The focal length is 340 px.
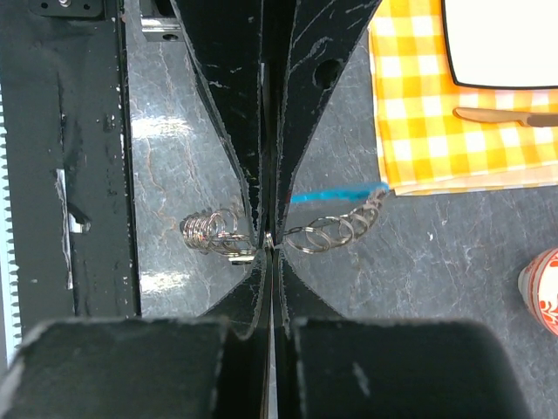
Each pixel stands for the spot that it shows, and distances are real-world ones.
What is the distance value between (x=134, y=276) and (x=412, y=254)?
1.077 ft

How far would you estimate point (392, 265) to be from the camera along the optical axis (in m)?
0.417

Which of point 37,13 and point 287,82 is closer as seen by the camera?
point 287,82

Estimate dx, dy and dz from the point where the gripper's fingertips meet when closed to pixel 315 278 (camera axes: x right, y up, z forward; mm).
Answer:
(46, -60, 253)

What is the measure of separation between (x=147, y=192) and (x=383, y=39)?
0.331 metres

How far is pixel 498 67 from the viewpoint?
0.424 metres

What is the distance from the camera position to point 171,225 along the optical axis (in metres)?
0.376

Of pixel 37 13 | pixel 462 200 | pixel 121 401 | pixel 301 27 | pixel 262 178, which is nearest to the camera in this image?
pixel 121 401

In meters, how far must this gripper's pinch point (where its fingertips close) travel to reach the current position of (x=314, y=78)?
0.080

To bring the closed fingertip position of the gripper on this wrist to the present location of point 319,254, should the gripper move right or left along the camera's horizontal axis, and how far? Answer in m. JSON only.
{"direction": "right", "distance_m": 0.051}

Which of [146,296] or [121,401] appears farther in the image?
[146,296]

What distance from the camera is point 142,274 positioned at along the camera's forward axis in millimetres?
371

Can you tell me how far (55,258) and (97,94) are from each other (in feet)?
0.587

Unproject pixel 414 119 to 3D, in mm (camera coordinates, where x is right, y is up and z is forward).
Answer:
(169, 112, 417)

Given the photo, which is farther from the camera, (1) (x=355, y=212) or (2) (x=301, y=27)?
(1) (x=355, y=212)

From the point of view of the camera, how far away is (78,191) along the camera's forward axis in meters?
0.358

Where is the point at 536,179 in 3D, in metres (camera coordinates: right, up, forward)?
(0.341, 0.041, 0.443)

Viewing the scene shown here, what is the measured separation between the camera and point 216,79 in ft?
0.294

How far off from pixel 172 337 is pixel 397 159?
1.360 feet

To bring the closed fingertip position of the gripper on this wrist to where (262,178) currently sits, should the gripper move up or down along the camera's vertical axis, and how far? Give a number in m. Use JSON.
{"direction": "up", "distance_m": 0.032}

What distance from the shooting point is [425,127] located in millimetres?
420

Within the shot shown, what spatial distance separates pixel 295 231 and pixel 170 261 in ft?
0.469

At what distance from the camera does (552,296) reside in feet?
1.336

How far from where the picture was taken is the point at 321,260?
1.322 ft

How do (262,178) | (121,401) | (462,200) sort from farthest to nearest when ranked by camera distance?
(462,200) > (262,178) > (121,401)

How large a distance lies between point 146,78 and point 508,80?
0.441 m

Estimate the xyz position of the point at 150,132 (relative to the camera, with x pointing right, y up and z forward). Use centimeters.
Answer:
(-14.0, 8.6, 37.3)
